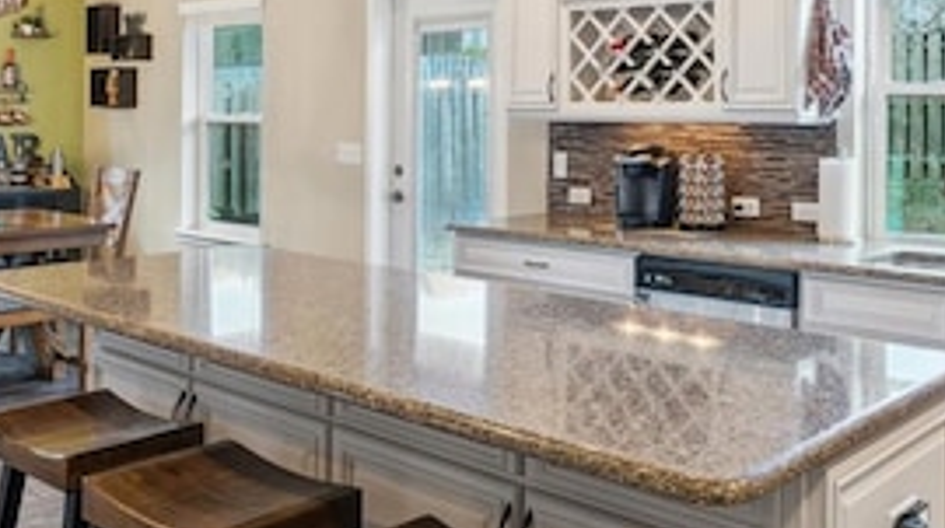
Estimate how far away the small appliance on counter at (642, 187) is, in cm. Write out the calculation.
Edges: (646, 145), (646, 228)
Physical size ≈ 32.2 cm
Size in the image = 228 − 145 = 83 px
Focal length ≈ 1090 px
Depth = focal length × physical size / size in the image = 1090 × 32.2 / 83 = 422.9 cm
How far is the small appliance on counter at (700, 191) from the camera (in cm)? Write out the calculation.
Edges: (702, 152), (702, 230)
Physical size ≈ 30.2 cm
Size in the image = 230 − 152 = 78 px
Depth = focal length × physical size / size in the image = 1090 × 30.2 / 78 = 422.0 cm
